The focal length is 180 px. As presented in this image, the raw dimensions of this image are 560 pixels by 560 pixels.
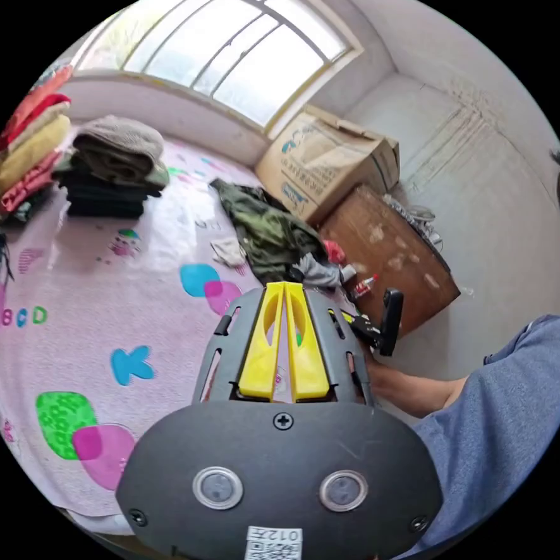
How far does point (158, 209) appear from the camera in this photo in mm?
668

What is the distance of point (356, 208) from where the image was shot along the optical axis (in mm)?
1341

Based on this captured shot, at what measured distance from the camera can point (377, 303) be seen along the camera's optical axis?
49.19 inches

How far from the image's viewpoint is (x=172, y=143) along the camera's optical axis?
1.27 meters

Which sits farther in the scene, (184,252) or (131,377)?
(184,252)

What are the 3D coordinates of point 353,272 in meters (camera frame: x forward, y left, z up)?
(1.331, -0.577, 0.061)

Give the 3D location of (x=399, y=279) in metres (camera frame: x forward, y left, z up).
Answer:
(1.139, -0.880, 0.015)

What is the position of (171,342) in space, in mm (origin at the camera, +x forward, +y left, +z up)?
(406, 291, -164)

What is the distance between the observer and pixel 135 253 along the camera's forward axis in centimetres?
48.1

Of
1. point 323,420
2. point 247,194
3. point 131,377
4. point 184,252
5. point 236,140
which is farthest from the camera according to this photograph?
point 236,140

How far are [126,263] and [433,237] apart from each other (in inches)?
73.17

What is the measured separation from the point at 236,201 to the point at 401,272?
4.060ft

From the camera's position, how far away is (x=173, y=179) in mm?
894

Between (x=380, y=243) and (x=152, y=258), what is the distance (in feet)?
4.64

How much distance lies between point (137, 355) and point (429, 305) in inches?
61.75

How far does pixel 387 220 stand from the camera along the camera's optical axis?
3.888ft

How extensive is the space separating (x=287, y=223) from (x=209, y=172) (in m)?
0.89

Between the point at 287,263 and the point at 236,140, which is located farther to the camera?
the point at 236,140

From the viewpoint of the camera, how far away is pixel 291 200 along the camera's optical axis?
5.289 ft

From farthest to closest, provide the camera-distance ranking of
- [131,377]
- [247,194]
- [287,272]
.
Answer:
[247,194]
[287,272]
[131,377]

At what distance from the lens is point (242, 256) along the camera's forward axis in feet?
2.71

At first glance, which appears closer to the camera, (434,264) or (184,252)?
(184,252)

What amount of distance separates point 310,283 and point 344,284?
0.51 m
